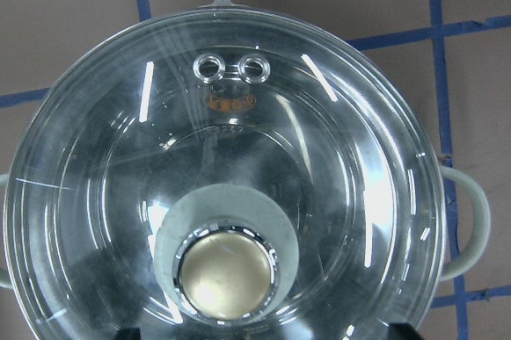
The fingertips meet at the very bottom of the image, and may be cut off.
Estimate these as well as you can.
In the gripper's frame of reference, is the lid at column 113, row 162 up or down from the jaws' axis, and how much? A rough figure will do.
Up by 0.06 m
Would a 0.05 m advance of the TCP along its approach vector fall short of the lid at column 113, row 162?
Yes
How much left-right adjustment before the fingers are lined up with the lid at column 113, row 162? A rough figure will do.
Left by 0.09 m
